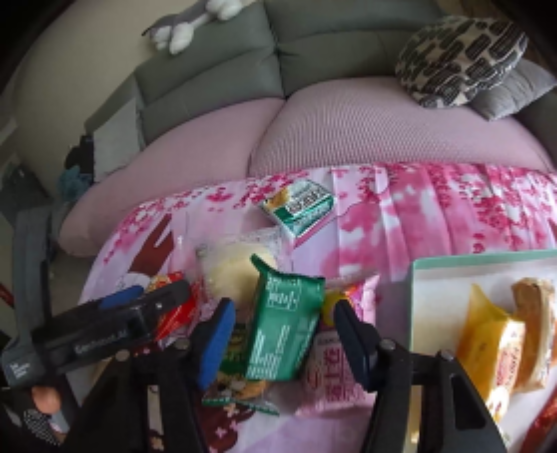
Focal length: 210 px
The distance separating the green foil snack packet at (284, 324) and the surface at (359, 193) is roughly 17.4 cm.
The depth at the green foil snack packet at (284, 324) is 12.1 cm.
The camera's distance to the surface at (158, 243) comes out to 27.3 cm.
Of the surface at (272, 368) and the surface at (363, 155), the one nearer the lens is the surface at (272, 368).
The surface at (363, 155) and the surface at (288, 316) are 25.8 cm apart.
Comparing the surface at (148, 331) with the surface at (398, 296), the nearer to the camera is the surface at (148, 331).
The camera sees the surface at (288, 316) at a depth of 12.2 cm.
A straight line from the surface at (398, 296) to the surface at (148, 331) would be 18.0 cm long.
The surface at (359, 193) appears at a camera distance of 22.8 cm.
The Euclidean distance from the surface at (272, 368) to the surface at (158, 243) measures 24.5 cm.
